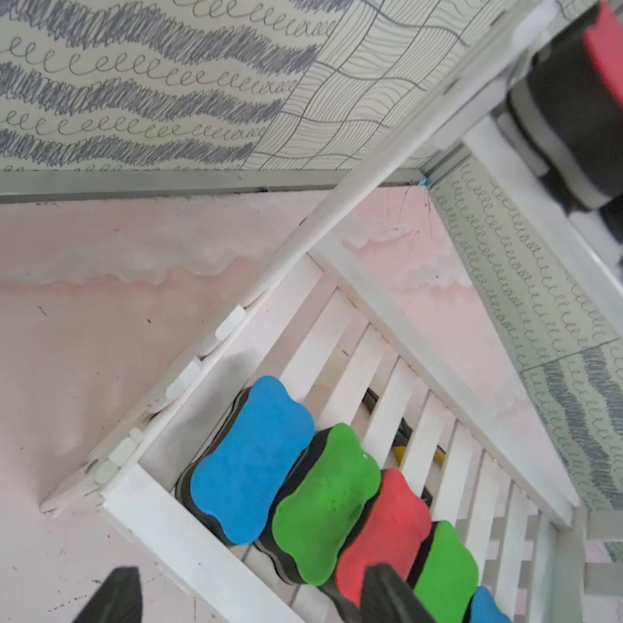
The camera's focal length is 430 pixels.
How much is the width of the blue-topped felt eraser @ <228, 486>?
37 millimeters
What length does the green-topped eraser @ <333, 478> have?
72 millimeters
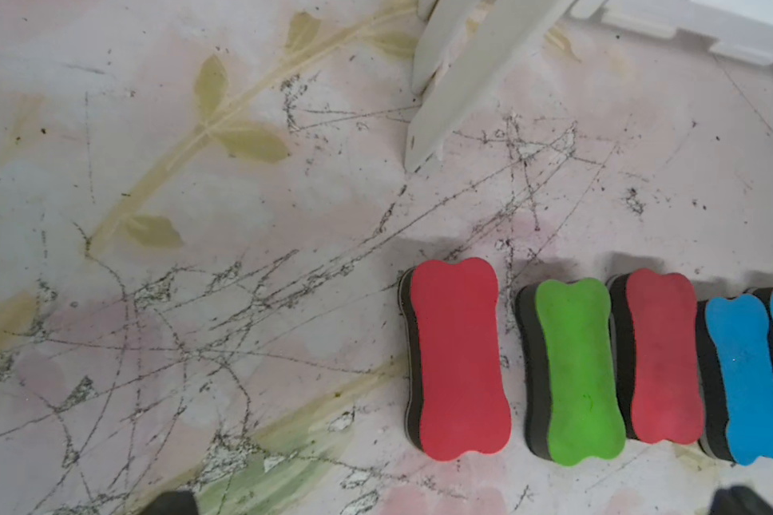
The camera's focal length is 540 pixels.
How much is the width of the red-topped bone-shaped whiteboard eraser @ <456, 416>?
36 millimeters
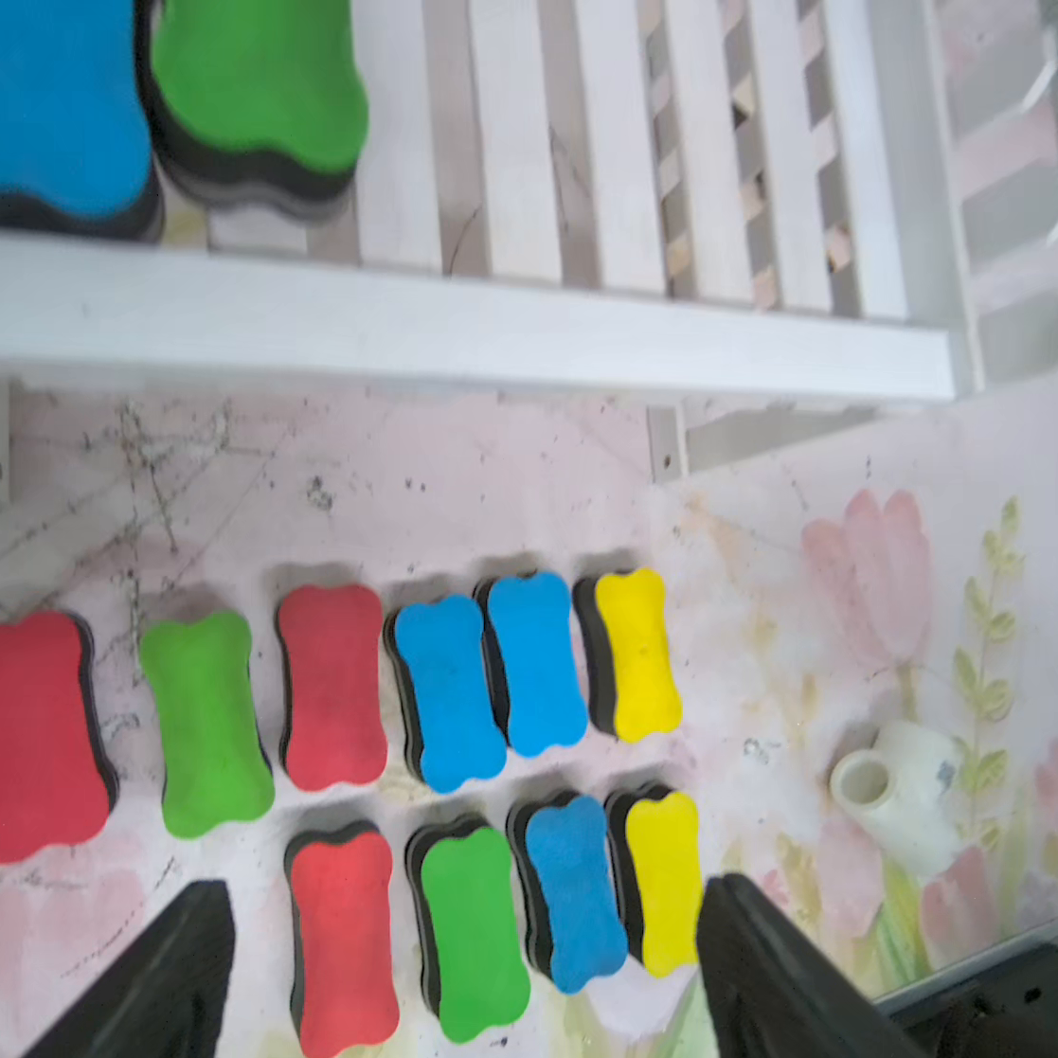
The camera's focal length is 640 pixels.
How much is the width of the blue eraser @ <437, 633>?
35 millimeters
